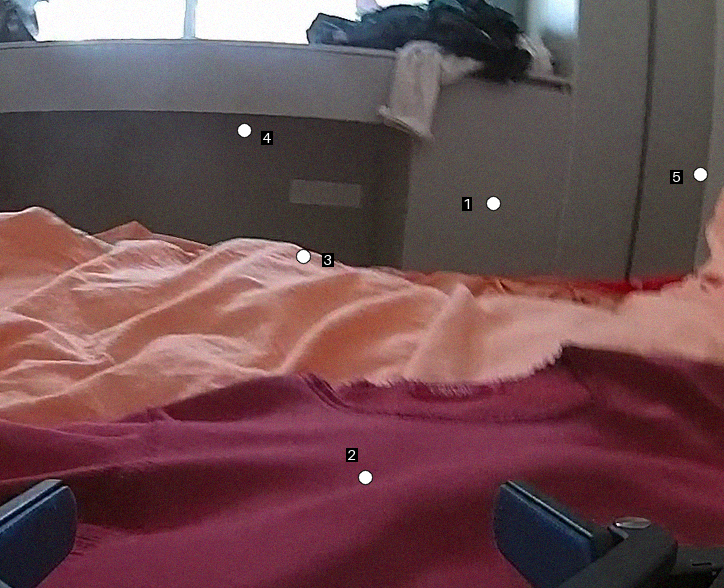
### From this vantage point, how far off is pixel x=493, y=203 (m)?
1.84m.

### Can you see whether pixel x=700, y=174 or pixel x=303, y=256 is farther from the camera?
Pixel x=700, y=174.

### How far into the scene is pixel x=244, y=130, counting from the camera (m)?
2.20m.

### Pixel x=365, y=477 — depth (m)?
0.25m.

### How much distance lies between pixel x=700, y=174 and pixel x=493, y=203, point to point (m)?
0.77m.

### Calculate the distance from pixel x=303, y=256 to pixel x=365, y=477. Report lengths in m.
0.50m.

